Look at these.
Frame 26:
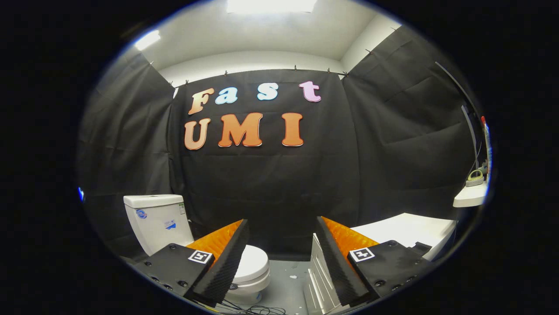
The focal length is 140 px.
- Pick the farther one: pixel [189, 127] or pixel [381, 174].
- Pixel [189, 127] sits farther back.
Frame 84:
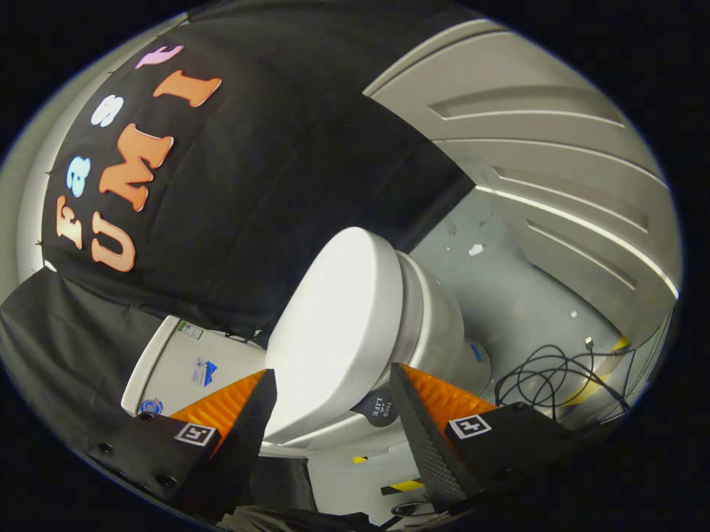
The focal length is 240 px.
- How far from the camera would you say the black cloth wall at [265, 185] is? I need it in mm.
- Looks like 884 millimetres.
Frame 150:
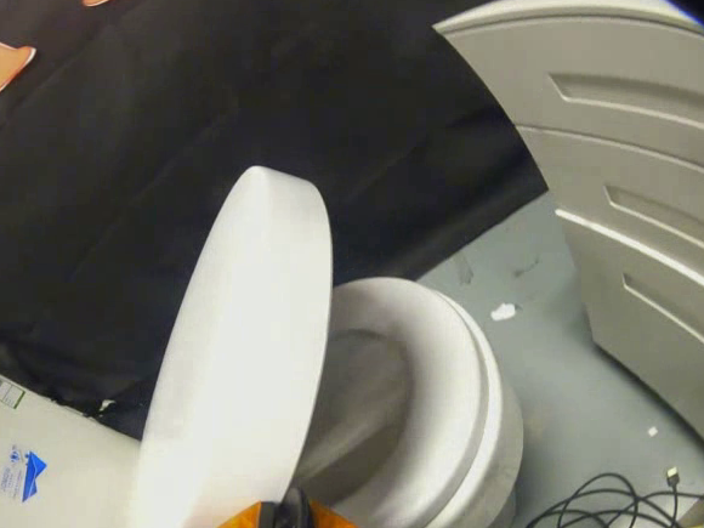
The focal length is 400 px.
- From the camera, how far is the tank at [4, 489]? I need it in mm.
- It's 248 millimetres away.
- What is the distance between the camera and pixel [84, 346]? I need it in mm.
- I'd estimate 957 millimetres.
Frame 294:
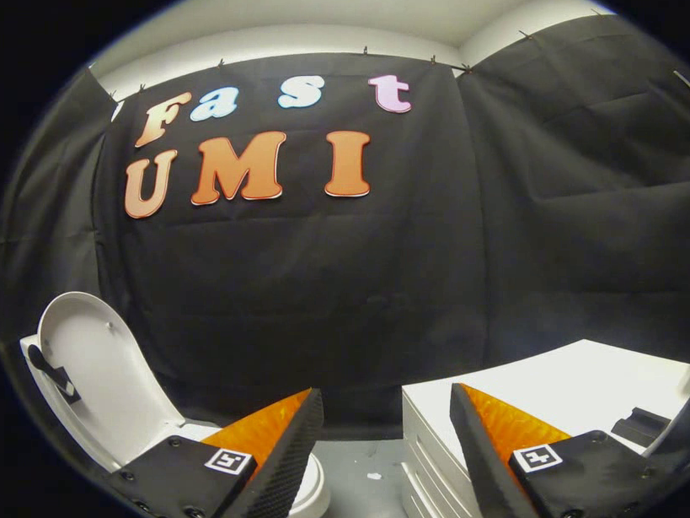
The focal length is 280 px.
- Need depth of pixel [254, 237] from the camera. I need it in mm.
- Roughly 1069 millimetres.
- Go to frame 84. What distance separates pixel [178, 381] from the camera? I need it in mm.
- Maybe 375 millimetres.
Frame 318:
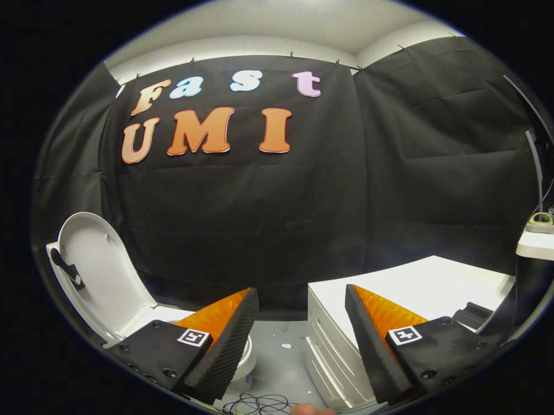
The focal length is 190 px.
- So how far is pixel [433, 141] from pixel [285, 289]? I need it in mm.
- My estimate is 1345 millimetres.
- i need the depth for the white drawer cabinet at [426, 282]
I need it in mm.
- Maybe 348 millimetres.
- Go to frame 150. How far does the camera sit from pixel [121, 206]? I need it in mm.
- About 831 millimetres.
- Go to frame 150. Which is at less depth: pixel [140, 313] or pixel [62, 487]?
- The closer one is pixel [62, 487].
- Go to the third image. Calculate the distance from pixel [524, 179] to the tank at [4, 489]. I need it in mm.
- Close to 1384 millimetres.
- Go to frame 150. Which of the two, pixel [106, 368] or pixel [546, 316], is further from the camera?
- It's pixel [106, 368].
